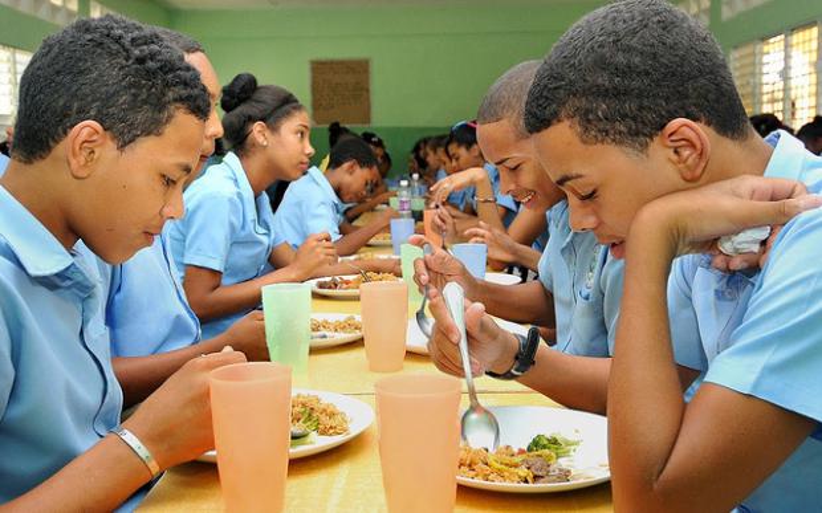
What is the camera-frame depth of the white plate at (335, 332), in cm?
164.8
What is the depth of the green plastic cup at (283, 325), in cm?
139.7
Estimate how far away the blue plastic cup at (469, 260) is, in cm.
218.2
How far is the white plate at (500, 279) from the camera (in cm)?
257.2
